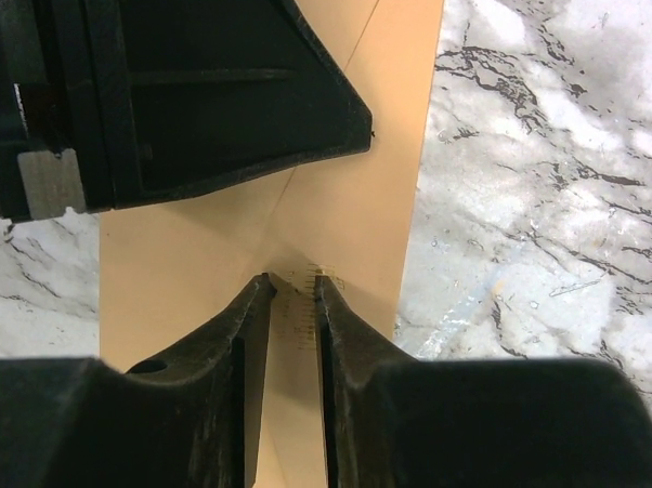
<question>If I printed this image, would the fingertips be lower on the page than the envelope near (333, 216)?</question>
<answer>Yes.</answer>
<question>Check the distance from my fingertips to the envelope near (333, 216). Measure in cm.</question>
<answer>Around 2.8 cm.</answer>
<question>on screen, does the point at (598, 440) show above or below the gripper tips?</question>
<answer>Below.</answer>
